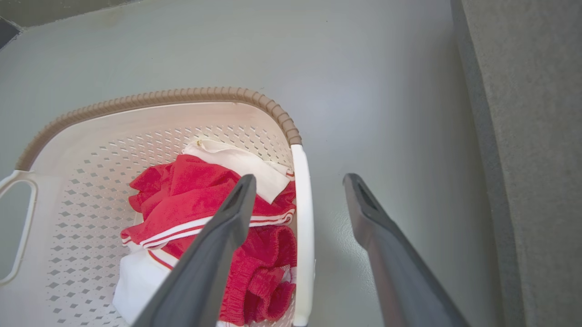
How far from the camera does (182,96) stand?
0.613ft

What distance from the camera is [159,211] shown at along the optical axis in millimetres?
237

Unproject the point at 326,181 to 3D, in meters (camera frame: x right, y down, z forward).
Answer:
(0.045, 0.024, 0.280)

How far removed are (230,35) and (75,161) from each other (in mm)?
305

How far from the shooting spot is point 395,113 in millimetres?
287

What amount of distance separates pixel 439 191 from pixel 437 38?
0.715 ft

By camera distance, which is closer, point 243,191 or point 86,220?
point 243,191

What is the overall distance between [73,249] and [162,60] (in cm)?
34.2

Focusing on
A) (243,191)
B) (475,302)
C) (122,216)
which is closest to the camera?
(243,191)

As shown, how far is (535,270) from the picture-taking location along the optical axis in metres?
0.139

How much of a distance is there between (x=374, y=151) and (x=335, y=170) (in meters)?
0.054

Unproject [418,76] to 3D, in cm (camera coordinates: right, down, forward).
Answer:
(17.1, -11.6, 29.4)

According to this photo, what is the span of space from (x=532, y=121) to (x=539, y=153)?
0.023 m

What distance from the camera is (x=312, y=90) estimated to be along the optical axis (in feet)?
1.063

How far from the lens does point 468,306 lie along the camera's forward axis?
214 mm

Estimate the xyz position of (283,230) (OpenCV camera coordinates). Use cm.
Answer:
(-0.8, 7.5, 24.8)

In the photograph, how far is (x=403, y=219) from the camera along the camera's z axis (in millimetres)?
250

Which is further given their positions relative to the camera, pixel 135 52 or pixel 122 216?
pixel 135 52

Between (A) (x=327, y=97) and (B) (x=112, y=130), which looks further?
(A) (x=327, y=97)

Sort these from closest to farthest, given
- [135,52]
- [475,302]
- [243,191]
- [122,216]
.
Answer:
[243,191] < [475,302] < [122,216] < [135,52]

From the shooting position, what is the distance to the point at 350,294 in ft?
0.790

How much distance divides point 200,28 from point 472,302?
56.8 cm

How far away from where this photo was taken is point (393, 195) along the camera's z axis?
260mm
